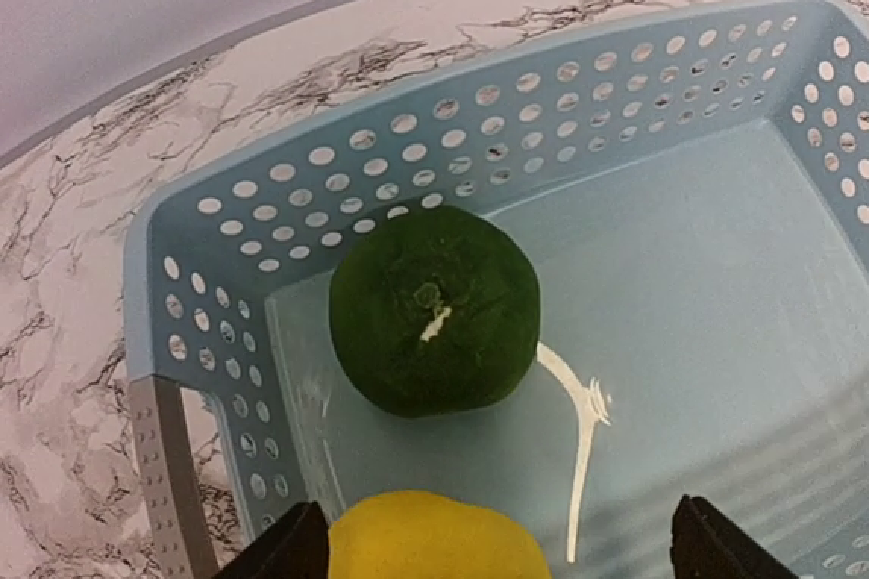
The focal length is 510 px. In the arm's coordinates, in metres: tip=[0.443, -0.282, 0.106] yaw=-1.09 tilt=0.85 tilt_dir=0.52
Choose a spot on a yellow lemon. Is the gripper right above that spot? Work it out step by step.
Yellow lemon: at (432, 558)
Going straight down, the gripper lands at: (513, 509)
Error right in the picture: about -0.021 m
Error up in the picture: about -0.012 m
Picture right, in the arm's axes = (cos(yaw), sin(yaw)) = (cos(-1.09), sin(-1.09)) = (0.462, -0.887)
Picture up, in the arm's axes = (-sin(yaw), cos(yaw)) = (0.887, 0.462)
Move = error right * picture right + error up * picture up = -0.021 * (0.462, -0.887) + (-0.012) * (0.887, 0.462) = (-0.020, 0.013) m
Target = tip + move = (0.443, -0.282) + (-0.020, 0.013) = (0.423, -0.269) m
Length of the move = sqrt((-0.020)^2 + 0.013^2) = 0.024 m
Lined up (within 0.02 m)? 0.024 >= 0.02, so no
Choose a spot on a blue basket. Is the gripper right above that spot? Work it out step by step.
Blue basket: at (531, 59)
Going straight down, the gripper lands at: (513, 509)
Error right in the picture: about 0.013 m
Error up in the picture: about 0.138 m
Picture right, in the arm's axes = (cos(yaw), sin(yaw)) = (cos(-1.09), sin(-1.09)) = (0.462, -0.887)
Picture up, in the arm's axes = (-sin(yaw), cos(yaw)) = (0.887, 0.462)
Move = error right * picture right + error up * picture up = 0.013 * (0.462, -0.887) + 0.138 * (0.887, 0.462) = (0.128, 0.052) m
Target = tip + move = (0.443, -0.282) + (0.128, 0.052) = (0.571, -0.230) m
Length of the move = sqrt(0.128^2 + 0.052^2) = 0.138 m
Lined up (within 0.02 m)? 0.138 >= 0.02, so no
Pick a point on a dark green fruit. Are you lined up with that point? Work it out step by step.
Dark green fruit: at (432, 311)
Going straight down, the gripper lands at: (513, 509)
Error right in the picture: about -0.021 m
Error up in the picture: about 0.062 m
Picture right, in the arm's axes = (cos(yaw), sin(yaw)) = (cos(-1.09), sin(-1.09)) = (0.462, -0.887)
Picture up, in the arm's axes = (-sin(yaw), cos(yaw)) = (0.887, 0.462)
Move = error right * picture right + error up * picture up = -0.021 * (0.462, -0.887) + 0.062 * (0.887, 0.462) = (0.045, 0.047) m
Target = tip + move = (0.443, -0.282) + (0.045, 0.047) = (0.488, -0.235) m
Length of the move = sqrt(0.045^2 + 0.047^2) = 0.065 m
Lined up (within 0.02 m)? 0.065 >= 0.02, so no
